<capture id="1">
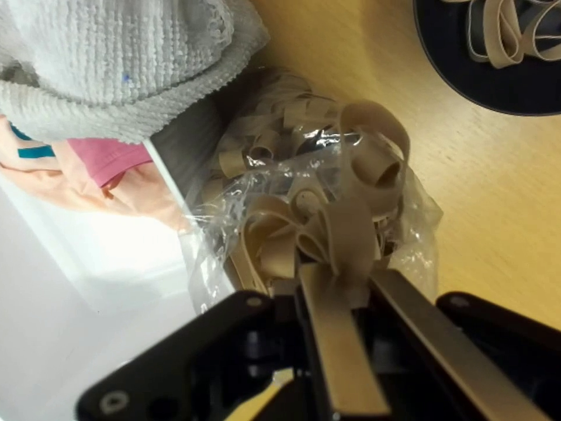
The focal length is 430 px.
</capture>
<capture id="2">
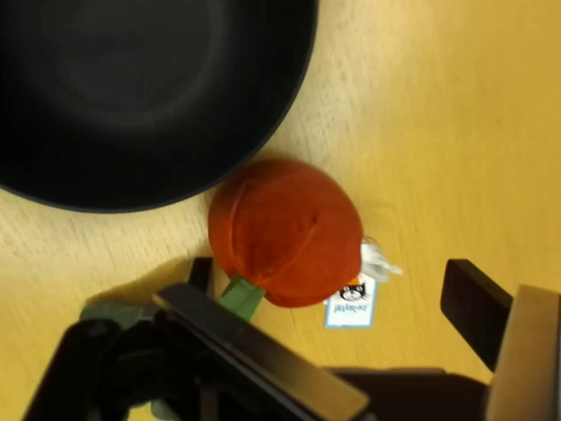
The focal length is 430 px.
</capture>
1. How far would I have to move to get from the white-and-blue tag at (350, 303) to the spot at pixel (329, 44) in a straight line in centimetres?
It comes to 16.8 centimeters.
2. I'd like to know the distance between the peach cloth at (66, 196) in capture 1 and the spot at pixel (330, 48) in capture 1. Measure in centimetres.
Around 29.7 centimeters, point to point.
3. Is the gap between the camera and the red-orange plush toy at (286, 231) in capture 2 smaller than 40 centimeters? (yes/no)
Yes.
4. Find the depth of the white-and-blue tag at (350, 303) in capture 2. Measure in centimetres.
About 29.9 centimeters from the camera.
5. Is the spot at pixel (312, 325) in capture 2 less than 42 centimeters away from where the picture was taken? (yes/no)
Yes.
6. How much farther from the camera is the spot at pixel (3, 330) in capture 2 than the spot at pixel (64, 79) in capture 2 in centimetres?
Close to 3.3 centimeters.
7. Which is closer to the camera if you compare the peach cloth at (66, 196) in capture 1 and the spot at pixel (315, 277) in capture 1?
The spot at pixel (315, 277) in capture 1 is the nearer one.
